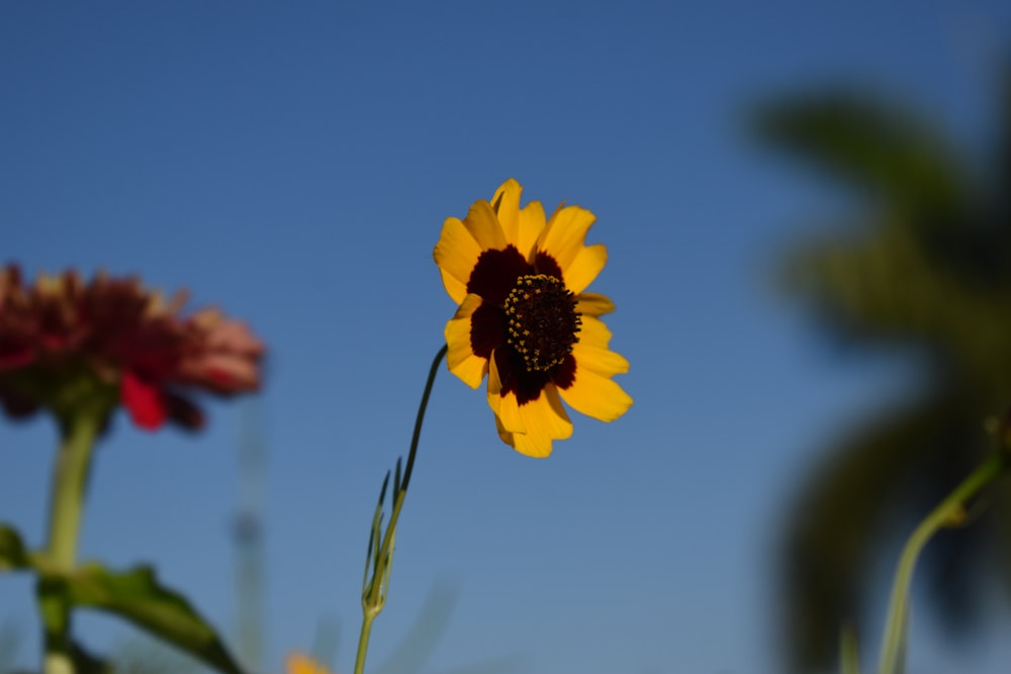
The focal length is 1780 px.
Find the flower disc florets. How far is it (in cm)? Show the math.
Location: (542, 320)
Opposite edges: (536, 274), (547, 369)
Size in the image = √((547 − 536)² + (369 − 274)²) = 96 px
Actual size ≈ 1.1 cm
Depth = focal length × actual size / size in the image = 1780 × 1.1 / 96 = 20.4 cm
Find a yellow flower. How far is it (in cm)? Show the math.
Location: (530, 316)
Opposite edges: (495, 193), (562, 438)
Size in the image = √((562 − 495)² + (438 − 193)²) = 254 px
Actual size ≈ 2.9 cm
Depth = focal length × actual size / size in the image = 1780 × 2.9 / 254 = 20.3 cm
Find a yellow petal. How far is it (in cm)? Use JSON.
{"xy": [462, 345], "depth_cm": 18.9}
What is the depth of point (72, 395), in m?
0.219
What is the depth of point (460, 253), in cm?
19.0
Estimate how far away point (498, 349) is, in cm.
20.0
